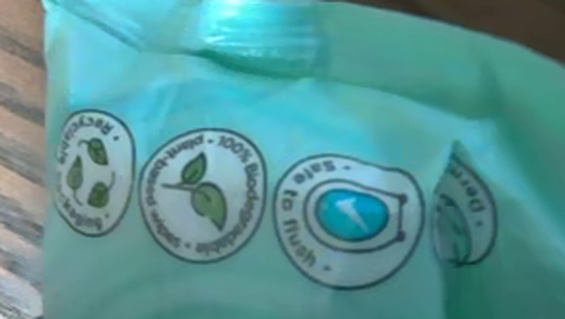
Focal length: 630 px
How much distance separates the camera from the point at (334, 152)?
6.9 centimetres

What's the camera depth reading for the point at (367, 154)?
6.9 centimetres

How far is the point at (334, 152) located from the point at (12, 195)?
6.4 centimetres

Tell me how far into the scene the point at (12, 195) sits, measured from the camera.
10.6 centimetres

Please report the distance between the lens and the point at (191, 166).
7.1 centimetres

Camera distance of the point at (214, 84)?
7.4 centimetres

How far is the point at (245, 133) from me, looking through this camera?
7.1 centimetres

